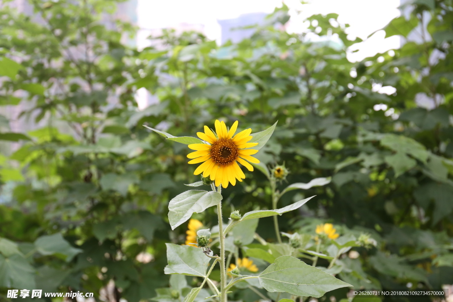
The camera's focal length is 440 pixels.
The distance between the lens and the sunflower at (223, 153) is 56.3 cm.
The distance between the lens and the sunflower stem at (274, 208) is 74.5 cm.
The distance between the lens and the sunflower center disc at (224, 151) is 56.4 cm.
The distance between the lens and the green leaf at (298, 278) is 54.2 cm.
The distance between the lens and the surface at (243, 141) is 56.3 cm.
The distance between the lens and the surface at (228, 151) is 56.5 cm.
